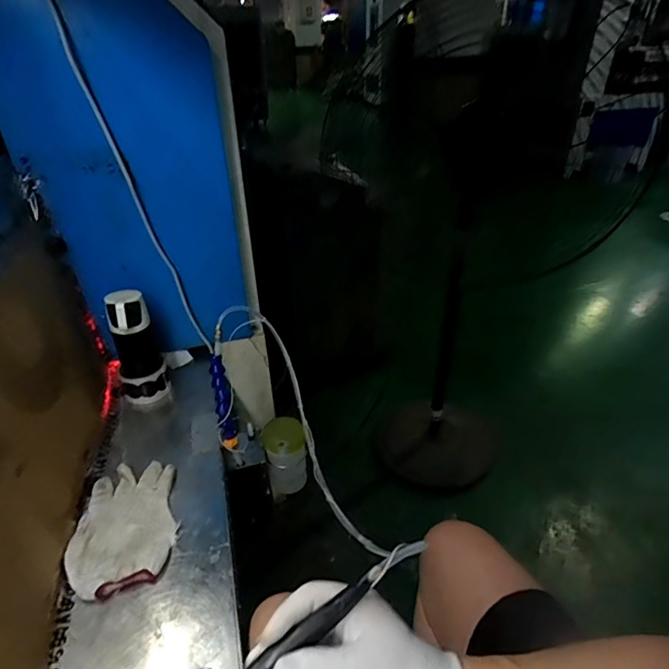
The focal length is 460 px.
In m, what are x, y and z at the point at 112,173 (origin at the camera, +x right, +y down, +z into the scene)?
(-0.348, -0.252, 0.716)

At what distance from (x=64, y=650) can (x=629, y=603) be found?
4.498 feet

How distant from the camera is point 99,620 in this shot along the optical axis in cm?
54.7

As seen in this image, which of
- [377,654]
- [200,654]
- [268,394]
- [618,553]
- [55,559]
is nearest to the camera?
[377,654]

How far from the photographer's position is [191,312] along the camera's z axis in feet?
3.021

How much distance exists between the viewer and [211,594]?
574 mm

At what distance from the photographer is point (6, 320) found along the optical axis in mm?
580

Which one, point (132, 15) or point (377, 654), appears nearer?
point (377, 654)

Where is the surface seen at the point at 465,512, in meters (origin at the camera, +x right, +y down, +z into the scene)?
(0.429, 0.584, 1.497)

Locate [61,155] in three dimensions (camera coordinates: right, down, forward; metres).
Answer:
(-0.412, -0.270, 0.689)

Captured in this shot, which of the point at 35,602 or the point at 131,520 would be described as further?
the point at 131,520

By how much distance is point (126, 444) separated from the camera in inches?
30.81

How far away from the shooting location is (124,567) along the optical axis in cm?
58.9

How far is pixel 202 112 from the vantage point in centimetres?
71.4

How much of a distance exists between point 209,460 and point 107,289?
368mm

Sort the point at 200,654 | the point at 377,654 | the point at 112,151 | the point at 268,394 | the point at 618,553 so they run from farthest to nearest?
1. the point at 618,553
2. the point at 268,394
3. the point at 112,151
4. the point at 200,654
5. the point at 377,654

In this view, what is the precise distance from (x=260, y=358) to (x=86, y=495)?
0.450m

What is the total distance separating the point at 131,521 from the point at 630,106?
282.2 cm

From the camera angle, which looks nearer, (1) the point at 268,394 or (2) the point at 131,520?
(2) the point at 131,520

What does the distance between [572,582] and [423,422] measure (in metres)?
0.678

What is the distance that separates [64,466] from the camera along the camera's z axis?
64.7 centimetres

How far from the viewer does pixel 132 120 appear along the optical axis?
68.4 centimetres

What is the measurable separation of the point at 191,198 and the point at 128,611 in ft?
2.040
